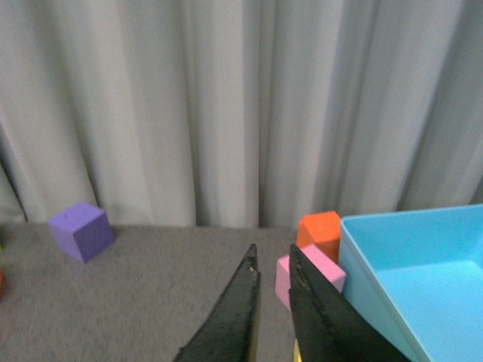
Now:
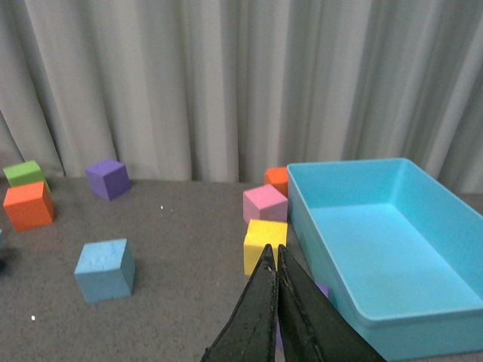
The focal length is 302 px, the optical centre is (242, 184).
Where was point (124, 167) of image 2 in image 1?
[104, 215]
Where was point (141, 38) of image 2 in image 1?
[124, 35]
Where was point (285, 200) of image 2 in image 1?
[341, 273]
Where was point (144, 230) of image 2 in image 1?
[133, 318]
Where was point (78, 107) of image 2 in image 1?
[36, 134]
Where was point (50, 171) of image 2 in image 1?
[4, 216]
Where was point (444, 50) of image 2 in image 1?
out of view
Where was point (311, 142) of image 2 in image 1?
[353, 173]
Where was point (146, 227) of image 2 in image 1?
[136, 312]
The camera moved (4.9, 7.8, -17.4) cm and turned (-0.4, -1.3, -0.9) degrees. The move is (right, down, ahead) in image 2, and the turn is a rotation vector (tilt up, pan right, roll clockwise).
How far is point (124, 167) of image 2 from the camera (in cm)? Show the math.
Same point in image 1: (104, 215)
Lens distortion: small
Corrected for the turn = (104, 215) rotated by (0.4, 1.3, 0.9) degrees = (112, 210)
Disparity in y = 210 - 167 = 43 px
Pixels from centre = 210 - 184 = 26 px
Depth = (focal length * move down - pixels from centre * move ahead) / disparity = (302 * 7.8 - 26 * (-17.4)) / 43 = (2355.6 - (-452.4)) / 43 = 2808 / 43 = 65.3 cm
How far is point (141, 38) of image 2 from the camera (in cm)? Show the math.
Same point in image 1: (124, 35)
Lens distortion: small
Corrected for the turn = (124, 35) rotated by (0.4, 1.3, 0.9) degrees = (134, 32)
Disparity in x = 134 - 141 = -7 px, too small to triangulate
Depth by eye: about 53.9 cm
